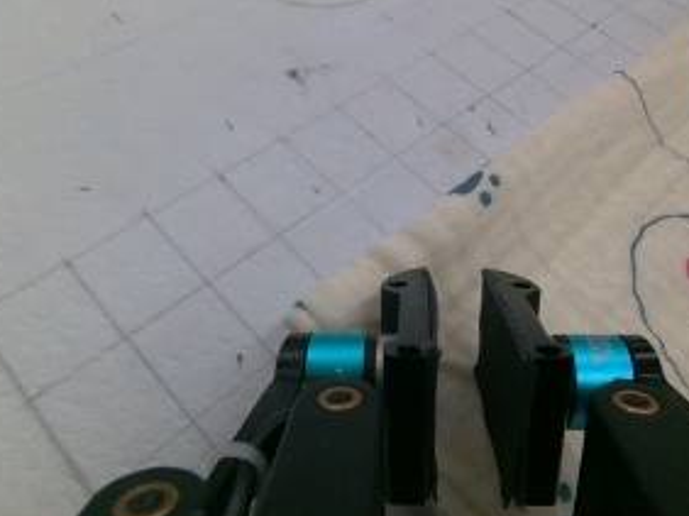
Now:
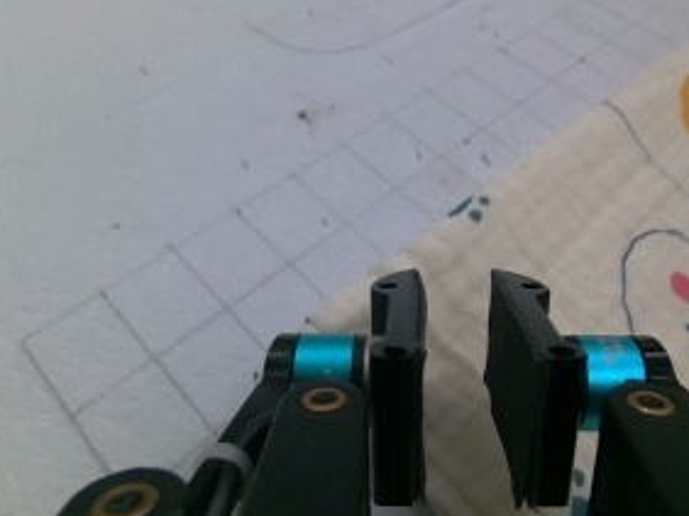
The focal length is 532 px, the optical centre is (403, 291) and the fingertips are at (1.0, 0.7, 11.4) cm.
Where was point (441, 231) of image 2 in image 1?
[447, 216]
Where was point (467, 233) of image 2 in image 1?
[474, 220]
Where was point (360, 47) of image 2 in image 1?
[357, 3]
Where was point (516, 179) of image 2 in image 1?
[527, 157]
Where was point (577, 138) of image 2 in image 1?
[591, 113]
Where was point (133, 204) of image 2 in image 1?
[103, 164]
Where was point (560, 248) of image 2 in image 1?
[565, 237]
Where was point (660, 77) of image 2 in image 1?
[678, 49]
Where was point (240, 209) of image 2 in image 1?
[224, 173]
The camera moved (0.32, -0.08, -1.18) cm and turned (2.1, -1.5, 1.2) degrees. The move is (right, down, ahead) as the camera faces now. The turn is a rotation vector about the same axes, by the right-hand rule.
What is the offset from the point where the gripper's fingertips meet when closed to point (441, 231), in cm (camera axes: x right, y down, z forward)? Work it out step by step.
Match in image 1: (447, 216)
Lens distortion: small
Without the rotation = (447, 216) rotated by (-2.1, 1.5, -1.2) degrees = (459, 235)
Shift in x = 459 - 441 = 18 px
Pixels from centre = 459 - 403 = 56 px
Depth = (focal length * move right - pixels from centre * move ahead) / shift = (532 * 0.32 - 56 * (-1.18)) / 18 = (170.24 - (-66.08)) / 18 = 236.32 / 18 = 13.1 cm
Right of the camera = (x - centre x) * depth / focal length = (441 - 403) * 13.1 / 532 = 0.9 cm
Down from the camera = (y - centre y) * depth / focal length = (231 - 291) * 13.1 / 532 = -1.5 cm
From the fingertips = (right, down, depth) - fingertips = (0.9, -1.5, 13.1) - (1.0, 0.7, 11.4) = (-0.1, -2.2, 1.7) cm
Between the fingers? no
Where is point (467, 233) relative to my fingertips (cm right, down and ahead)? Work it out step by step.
Match in image 1: (474, 220)
Lens distortion: small
Without the rotation = (474, 220) rotated by (-2.1, 1.5, -1.2) degrees = (487, 238)
Shift in x = 487 - 467 = 20 px
Pixels from centre = 487 - 403 = 84 px
Depth = (focal length * move right - pixels from centre * move ahead) / shift = (532 * 0.32 - 84 * (-1.18)) / 20 = (170.24 - (-99.12)) / 20 = 269.36 / 20 = 13.5 cm
Right of the camera = (x - centre x) * depth / focal length = (467 - 403) * 13.5 / 532 = 1.6 cm
Down from the camera = (y - centre y) * depth / focal length = (233 - 291) * 13.5 / 532 = -1.5 cm
From the fingertips = (right, down, depth) - fingertips = (1.6, -1.5, 13.5) - (1.0, 0.7, 11.4) = (0.6, -2.2, 2.1) cm
Between the fingers? no
